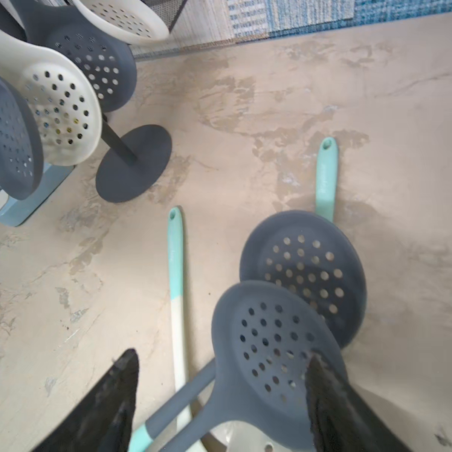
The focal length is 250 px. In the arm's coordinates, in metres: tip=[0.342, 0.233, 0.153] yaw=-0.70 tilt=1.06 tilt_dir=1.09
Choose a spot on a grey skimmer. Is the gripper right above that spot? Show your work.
Grey skimmer: pixel (267, 352)
Going straight down, the gripper lands at: (278, 381)
Gap right in the image: about -0.004 m
Gap up in the image: about 0.016 m
Image right, in the arm's axes = (cos(yaw), sin(yaw)) = (cos(-0.70), sin(-0.70)) = (0.765, -0.644)
Image up, in the arm's axes = (-sin(yaw), cos(yaw)) = (0.644, 0.765)
Move = gap right * image right + gap up * image up = -0.004 * (0.765, -0.644) + 0.016 * (0.644, 0.765) = (0.007, 0.015) m
New position = tip + move = (0.342, 0.233) + (0.007, 0.015) = (0.349, 0.248) m
Length of the move = sqrt(0.007^2 + 0.015^2) = 0.017 m
Lined up (within 0.02 m)? 0.017 < 0.02, so yes
